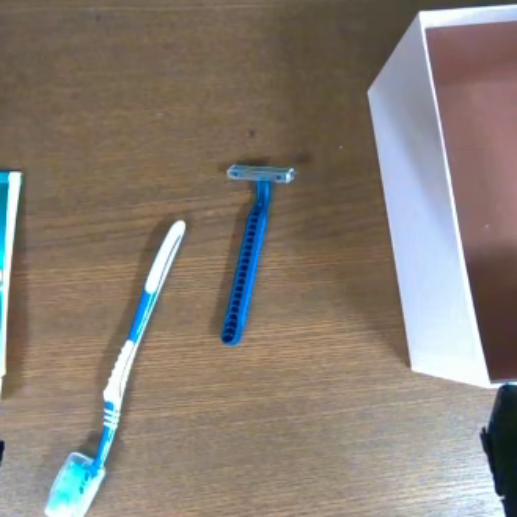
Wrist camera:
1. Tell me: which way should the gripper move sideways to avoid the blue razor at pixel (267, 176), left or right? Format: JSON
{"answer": "left"}
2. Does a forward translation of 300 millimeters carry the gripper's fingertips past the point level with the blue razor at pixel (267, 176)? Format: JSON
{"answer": true}
